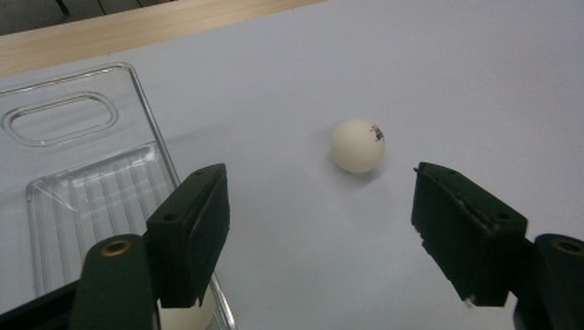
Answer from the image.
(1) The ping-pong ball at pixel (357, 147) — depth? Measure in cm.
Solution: 20.5
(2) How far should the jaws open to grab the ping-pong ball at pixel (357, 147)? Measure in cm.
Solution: 3.7
